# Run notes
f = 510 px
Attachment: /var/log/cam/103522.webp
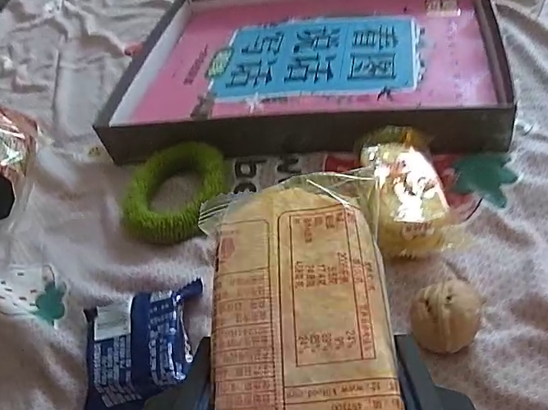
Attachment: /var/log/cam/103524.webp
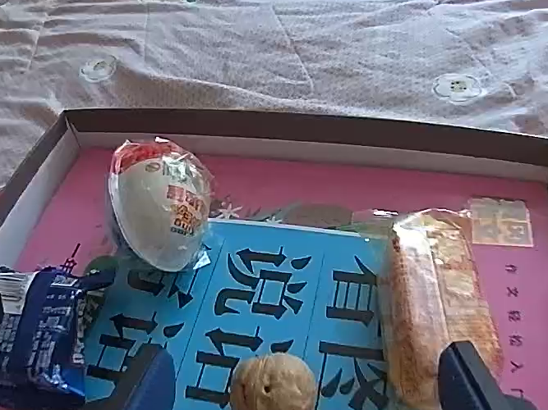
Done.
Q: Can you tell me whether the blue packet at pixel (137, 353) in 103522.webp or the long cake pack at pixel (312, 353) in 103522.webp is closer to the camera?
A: the long cake pack
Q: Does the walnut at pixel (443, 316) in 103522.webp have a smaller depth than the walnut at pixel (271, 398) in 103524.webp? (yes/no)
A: no
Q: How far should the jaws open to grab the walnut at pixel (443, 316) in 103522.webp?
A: 1.3 inches
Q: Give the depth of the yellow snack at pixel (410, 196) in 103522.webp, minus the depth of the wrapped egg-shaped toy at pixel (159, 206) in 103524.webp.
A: 1.9 inches
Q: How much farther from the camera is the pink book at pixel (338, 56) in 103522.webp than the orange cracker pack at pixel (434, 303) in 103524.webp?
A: 8.6 inches
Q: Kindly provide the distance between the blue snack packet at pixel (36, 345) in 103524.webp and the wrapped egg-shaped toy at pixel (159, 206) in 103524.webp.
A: 3.3 inches
